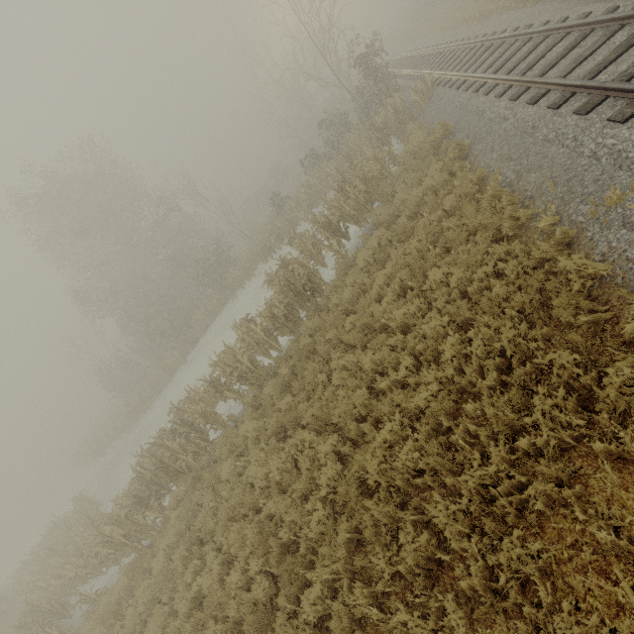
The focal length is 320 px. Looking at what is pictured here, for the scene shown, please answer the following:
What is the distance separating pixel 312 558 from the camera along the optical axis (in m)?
5.34

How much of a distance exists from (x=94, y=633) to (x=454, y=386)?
1350 centimetres

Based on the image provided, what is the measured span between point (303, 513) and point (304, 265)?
28.4ft

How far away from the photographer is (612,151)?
5289 millimetres

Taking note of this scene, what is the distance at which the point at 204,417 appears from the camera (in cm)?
1167

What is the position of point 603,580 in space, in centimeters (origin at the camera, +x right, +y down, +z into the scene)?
(285, 261, 315)

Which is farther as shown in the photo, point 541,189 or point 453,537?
point 541,189

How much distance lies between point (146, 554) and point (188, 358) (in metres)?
19.4

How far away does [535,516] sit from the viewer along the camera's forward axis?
381 cm

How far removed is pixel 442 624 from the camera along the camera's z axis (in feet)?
12.2

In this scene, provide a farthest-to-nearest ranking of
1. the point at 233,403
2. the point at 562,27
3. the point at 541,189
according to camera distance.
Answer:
1. the point at 233,403
2. the point at 562,27
3. the point at 541,189

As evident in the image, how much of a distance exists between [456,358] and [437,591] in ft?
11.2

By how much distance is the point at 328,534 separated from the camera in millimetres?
5402

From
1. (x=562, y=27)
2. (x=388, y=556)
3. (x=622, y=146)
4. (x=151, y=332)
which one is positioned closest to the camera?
(x=388, y=556)

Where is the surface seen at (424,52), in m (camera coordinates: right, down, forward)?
(7.50, -18.48, 22.11)

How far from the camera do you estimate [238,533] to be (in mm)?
7633

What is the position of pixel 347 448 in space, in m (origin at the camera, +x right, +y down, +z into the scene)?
(0.63, 2.73, 6.60)

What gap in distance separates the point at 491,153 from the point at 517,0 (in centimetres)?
1157

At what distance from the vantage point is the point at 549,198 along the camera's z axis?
19.6 feet

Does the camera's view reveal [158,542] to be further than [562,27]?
Yes

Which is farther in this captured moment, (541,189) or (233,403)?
(233,403)
